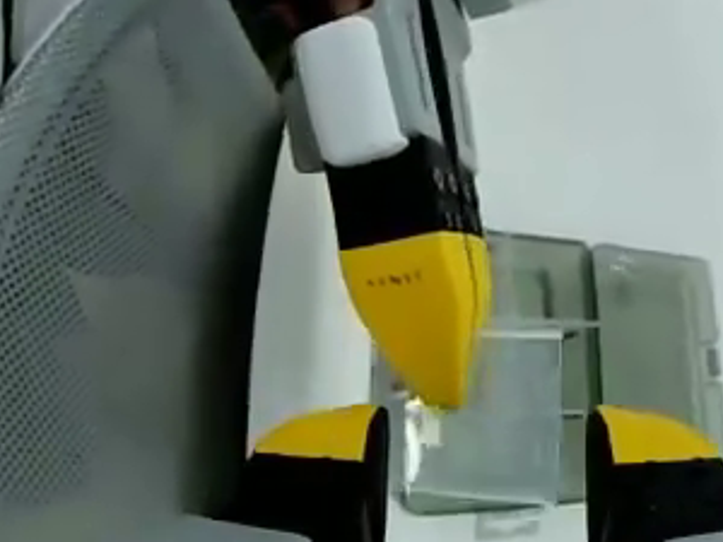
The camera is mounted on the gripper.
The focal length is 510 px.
[request] Say the depth of pixel (x=536, y=172).
a) 0.35 meters
b) 0.65 meters
[reply] a)
[request] How far does pixel (x=275, y=319) lie from the point of view of this shot?
a) 0.30 meters
b) 0.15 meters
[reply] a)
[request] Determine whether pixel (x=381, y=444) is located at a distance greater than 0.04 meters from the camera.
a) No
b) Yes
[reply] b)
[request] Work out whether pixel (x=85, y=138) or pixel (x=263, y=316) is the more distant one.
a) pixel (x=85, y=138)
b) pixel (x=263, y=316)
[reply] b)
[request] Using depth, how far is pixel (x=663, y=299) from pixel (x=85, y=138)?
a) 1.72 meters
b) 0.79 meters
c) 0.17 meters
d) 0.36 meters
[reply] d)
